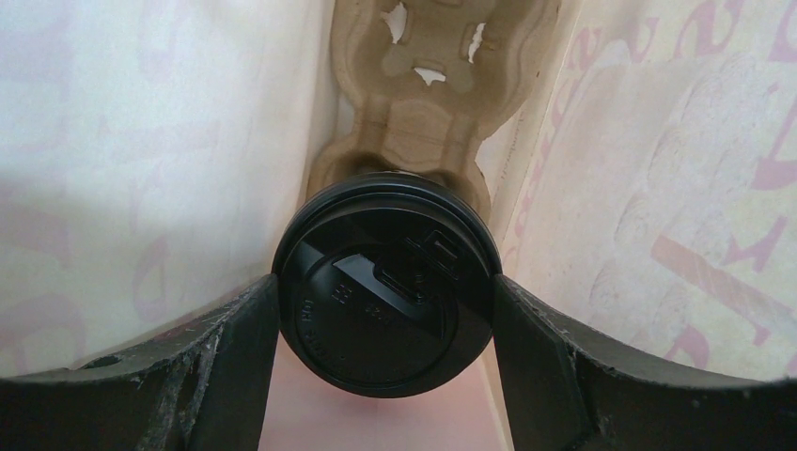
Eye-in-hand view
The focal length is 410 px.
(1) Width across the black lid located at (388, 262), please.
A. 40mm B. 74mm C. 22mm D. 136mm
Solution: B
